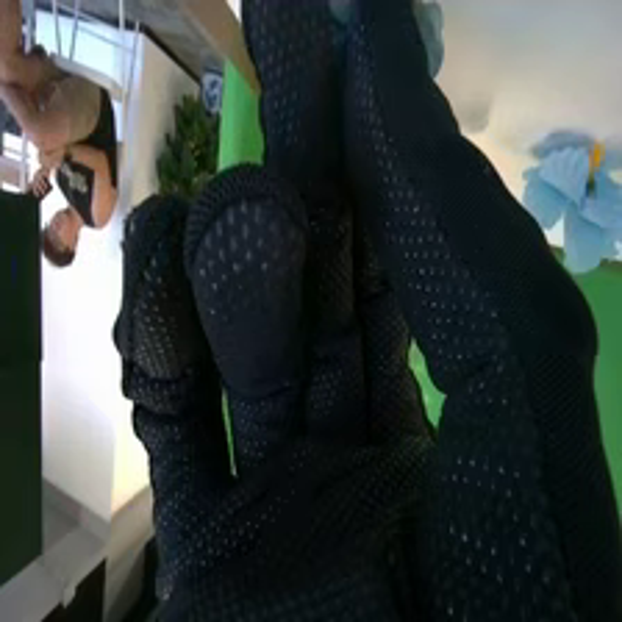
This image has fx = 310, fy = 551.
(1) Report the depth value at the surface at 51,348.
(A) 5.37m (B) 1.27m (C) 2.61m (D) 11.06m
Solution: (C)
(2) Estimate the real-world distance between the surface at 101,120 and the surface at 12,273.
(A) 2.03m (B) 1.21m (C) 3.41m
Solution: (A)
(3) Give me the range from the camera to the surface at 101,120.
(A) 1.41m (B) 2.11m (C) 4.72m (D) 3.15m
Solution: (B)
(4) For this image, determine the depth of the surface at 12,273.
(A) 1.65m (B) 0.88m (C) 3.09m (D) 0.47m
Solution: (D)
